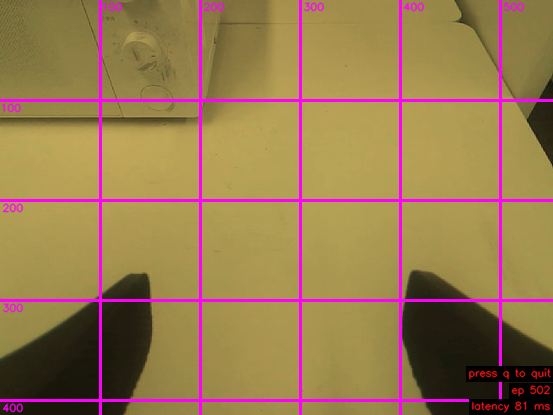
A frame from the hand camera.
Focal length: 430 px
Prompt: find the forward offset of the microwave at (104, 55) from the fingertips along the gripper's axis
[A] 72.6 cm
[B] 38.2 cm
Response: B

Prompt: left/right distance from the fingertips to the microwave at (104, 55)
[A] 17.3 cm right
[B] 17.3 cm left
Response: B

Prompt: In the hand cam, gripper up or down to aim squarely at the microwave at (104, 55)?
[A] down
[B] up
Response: B

